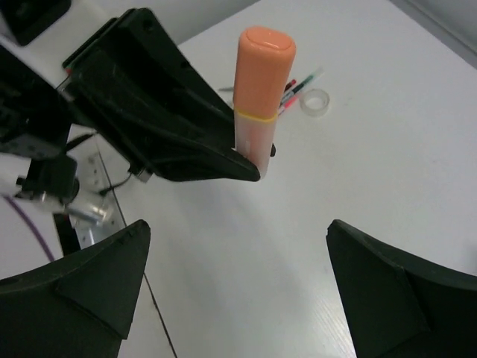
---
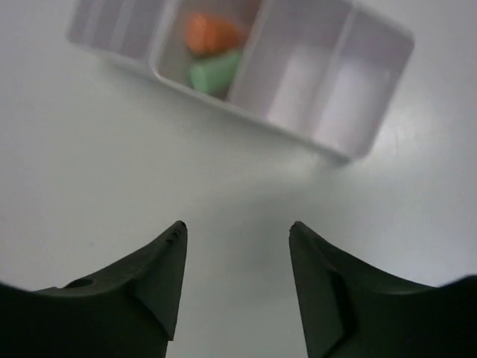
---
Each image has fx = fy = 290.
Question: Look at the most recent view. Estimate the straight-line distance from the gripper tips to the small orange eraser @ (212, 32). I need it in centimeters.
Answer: 13.0 centimetres

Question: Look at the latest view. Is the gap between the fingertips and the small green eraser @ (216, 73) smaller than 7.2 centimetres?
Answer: no

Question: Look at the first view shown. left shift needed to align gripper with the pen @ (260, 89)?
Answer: no

